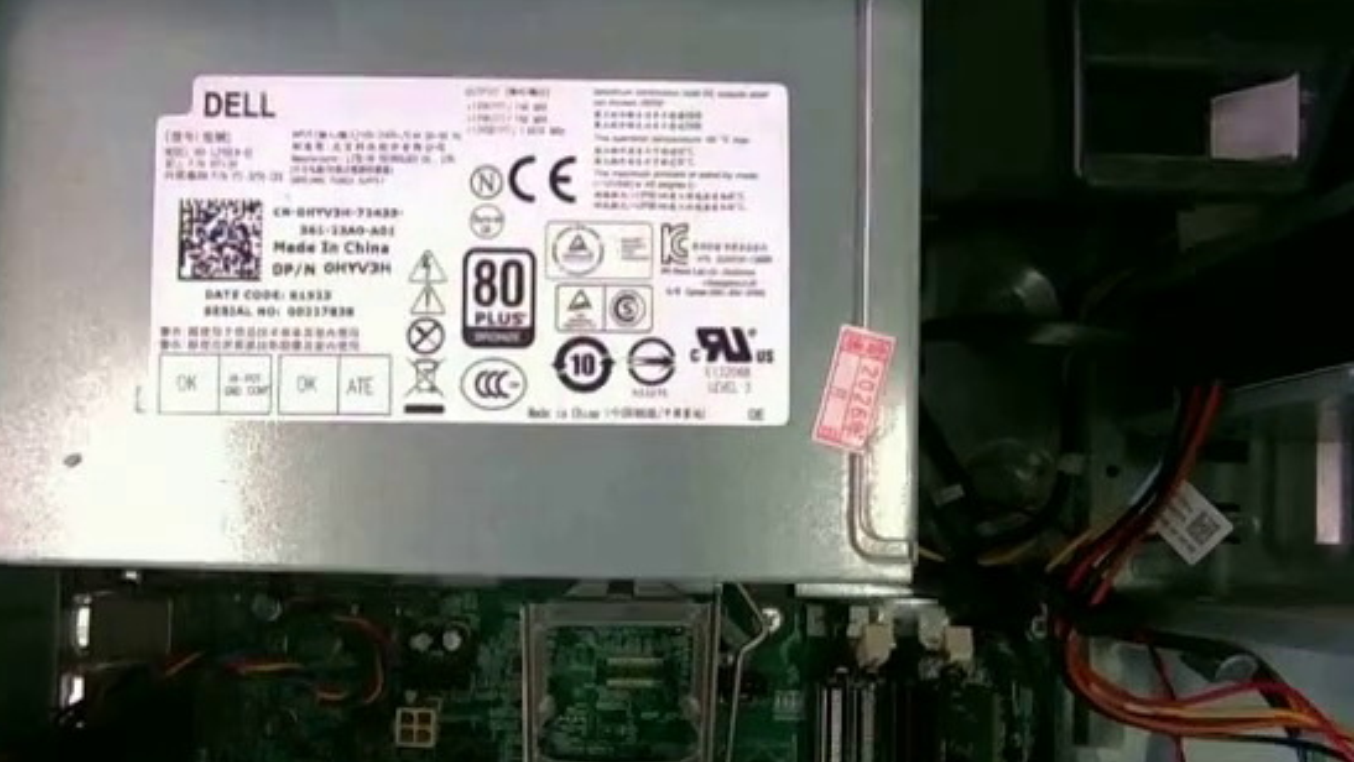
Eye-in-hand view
From one end to the other, the white label near (389, 251) is roughly 77mm.
From the image, the width of the white label near (389, 251) is estimated at 42mm.
The camera sees the white label near (389, 251) at a depth of 119mm.
Judging by eye, the red sticker is 120mm from the camera.
